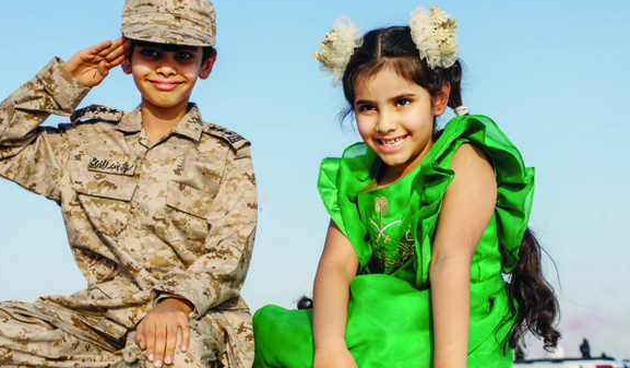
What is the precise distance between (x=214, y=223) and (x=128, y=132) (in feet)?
1.96

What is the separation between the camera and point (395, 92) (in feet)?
10.5

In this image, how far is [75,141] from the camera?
3572 millimetres

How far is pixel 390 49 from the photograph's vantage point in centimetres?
328

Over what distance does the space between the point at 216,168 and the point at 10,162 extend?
0.84 m

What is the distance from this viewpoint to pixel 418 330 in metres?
2.88

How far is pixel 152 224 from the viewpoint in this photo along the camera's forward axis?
11.1 feet

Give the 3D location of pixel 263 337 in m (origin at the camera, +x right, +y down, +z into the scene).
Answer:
(-0.20, 0.59, 3.20)

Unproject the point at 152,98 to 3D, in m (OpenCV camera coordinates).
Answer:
(-0.68, -0.36, 3.52)

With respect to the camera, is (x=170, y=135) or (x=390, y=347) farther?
(x=170, y=135)

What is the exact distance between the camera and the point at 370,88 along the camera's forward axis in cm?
321

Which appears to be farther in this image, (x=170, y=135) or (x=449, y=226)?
(x=170, y=135)

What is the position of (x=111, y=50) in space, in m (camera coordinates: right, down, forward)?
(-0.85, -0.56, 3.50)

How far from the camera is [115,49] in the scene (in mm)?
3510

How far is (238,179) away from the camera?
3505mm

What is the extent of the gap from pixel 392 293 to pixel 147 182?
1.13 metres

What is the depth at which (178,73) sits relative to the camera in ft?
11.5

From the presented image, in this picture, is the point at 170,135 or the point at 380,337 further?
the point at 170,135

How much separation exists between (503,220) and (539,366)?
6.55 metres

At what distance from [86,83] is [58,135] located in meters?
0.27

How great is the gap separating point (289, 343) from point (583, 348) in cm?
978
